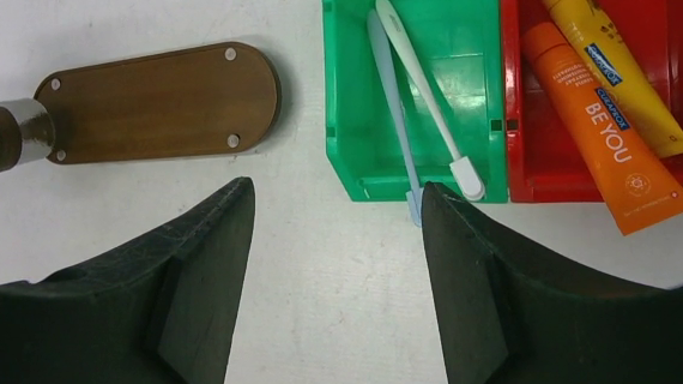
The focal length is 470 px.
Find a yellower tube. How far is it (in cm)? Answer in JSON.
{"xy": [588, 29], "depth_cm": 31.7}
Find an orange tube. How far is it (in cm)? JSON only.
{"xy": [641, 192], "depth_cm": 28.3}
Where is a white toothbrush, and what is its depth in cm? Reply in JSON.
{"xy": [469, 180], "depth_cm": 31.2}
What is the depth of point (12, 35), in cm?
56.3
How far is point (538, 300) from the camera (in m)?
0.061
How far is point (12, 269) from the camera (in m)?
0.563
